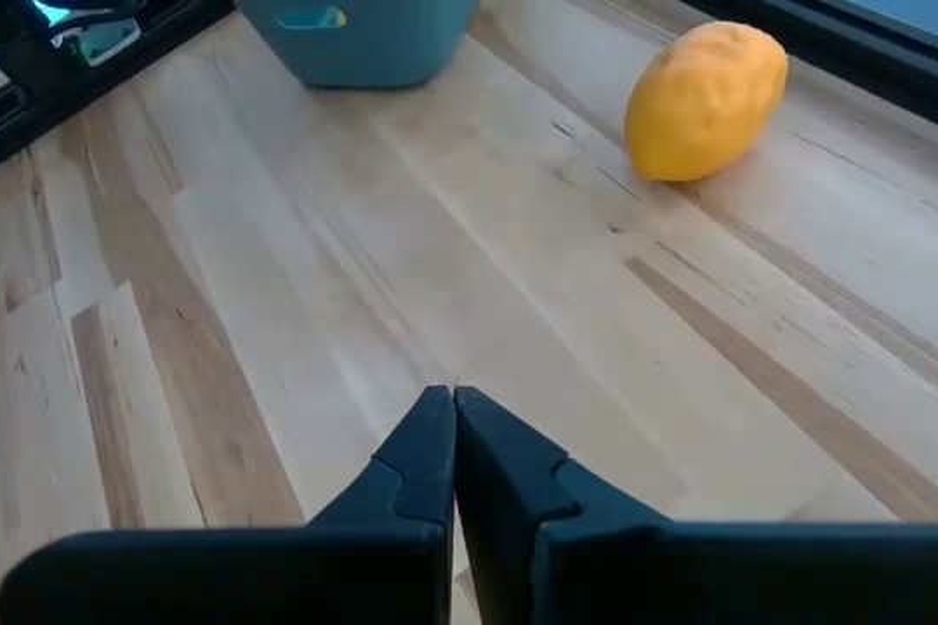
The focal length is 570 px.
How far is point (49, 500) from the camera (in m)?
0.28
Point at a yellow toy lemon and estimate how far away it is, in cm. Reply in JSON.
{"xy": [706, 96], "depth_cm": 22.5}
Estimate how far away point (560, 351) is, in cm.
24.3
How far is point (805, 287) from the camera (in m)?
0.22
